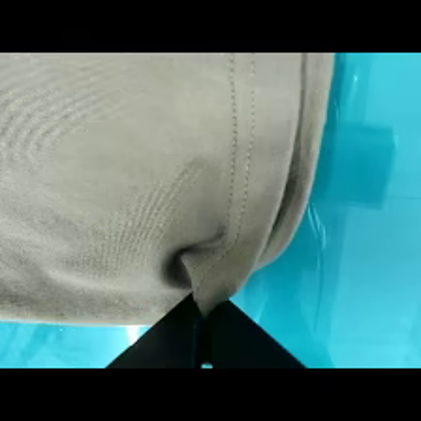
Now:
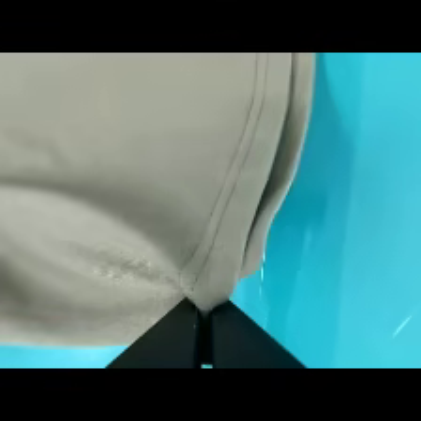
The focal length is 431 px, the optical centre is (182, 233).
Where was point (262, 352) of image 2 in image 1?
on the gripper
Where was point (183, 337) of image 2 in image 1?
on the gripper
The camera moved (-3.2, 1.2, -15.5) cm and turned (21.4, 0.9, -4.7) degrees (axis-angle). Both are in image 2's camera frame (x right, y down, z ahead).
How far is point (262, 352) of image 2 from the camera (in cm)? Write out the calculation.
In image 1: it moves with the camera, so can't triangulate
Estimated depth: about 11.4 cm
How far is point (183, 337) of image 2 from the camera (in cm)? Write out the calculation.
In image 1: it moves with the camera, so can't triangulate
Estimated depth: about 12.3 cm
